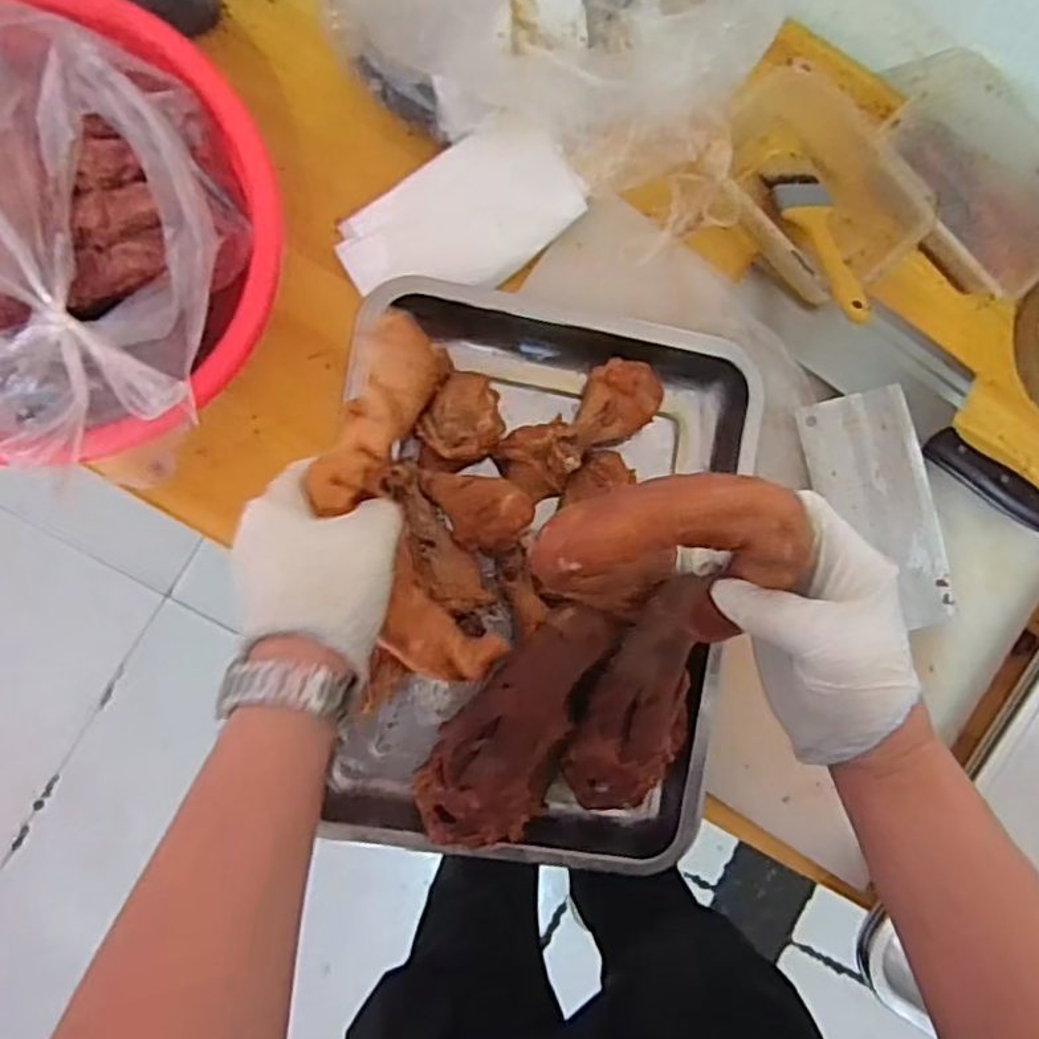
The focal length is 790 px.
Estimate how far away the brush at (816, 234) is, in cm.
58.8
